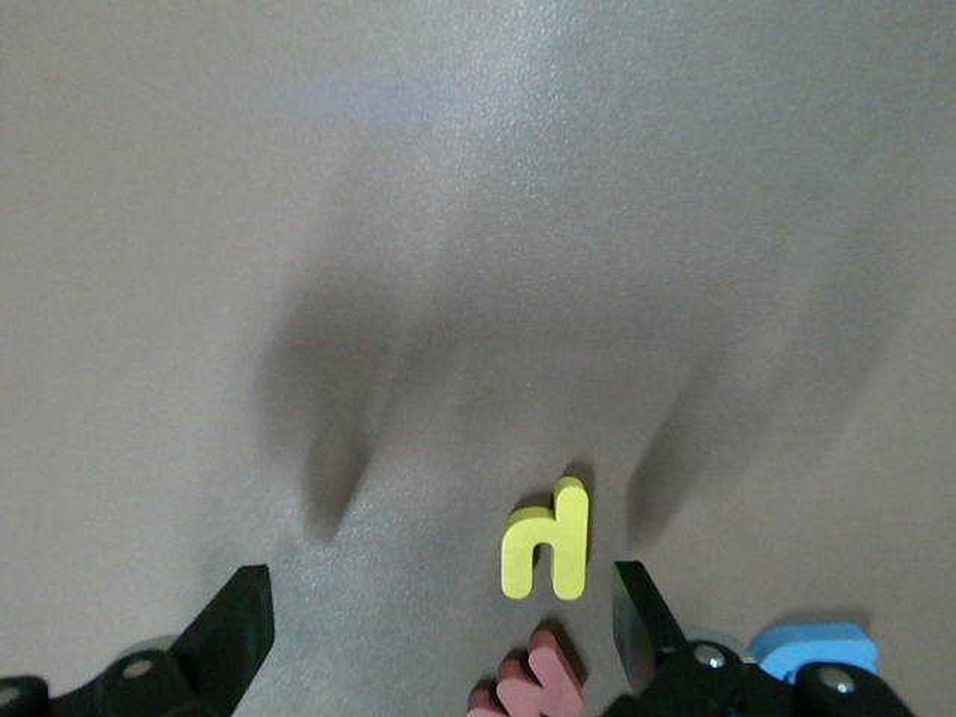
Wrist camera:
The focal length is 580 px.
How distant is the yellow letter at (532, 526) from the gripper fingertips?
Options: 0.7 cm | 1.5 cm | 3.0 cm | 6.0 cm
3.0 cm
